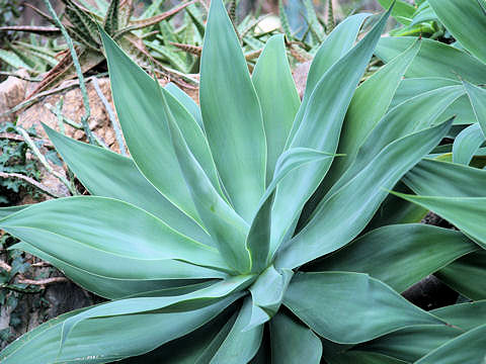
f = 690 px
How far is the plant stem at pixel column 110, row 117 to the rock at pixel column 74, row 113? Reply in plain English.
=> I get 0.5 feet.
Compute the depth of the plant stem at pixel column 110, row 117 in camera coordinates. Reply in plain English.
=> Looks like 5.9 feet.
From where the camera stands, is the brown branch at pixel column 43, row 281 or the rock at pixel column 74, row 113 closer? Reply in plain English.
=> The brown branch is the nearer one.
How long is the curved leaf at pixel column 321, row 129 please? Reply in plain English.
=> Approximately 1.6 feet.
